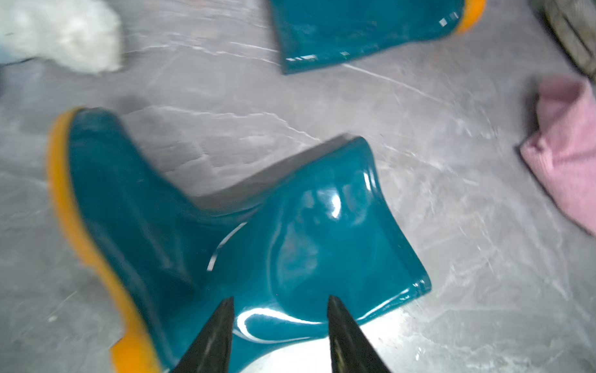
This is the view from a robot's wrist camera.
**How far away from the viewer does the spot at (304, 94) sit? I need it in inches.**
Looks like 11.4 in.

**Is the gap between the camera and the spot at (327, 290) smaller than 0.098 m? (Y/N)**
N

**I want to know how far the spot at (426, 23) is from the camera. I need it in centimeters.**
Approximately 30.6 cm.

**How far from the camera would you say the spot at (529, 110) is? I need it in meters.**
It's roughly 0.350 m from the lens.

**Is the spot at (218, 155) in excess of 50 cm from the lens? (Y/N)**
N

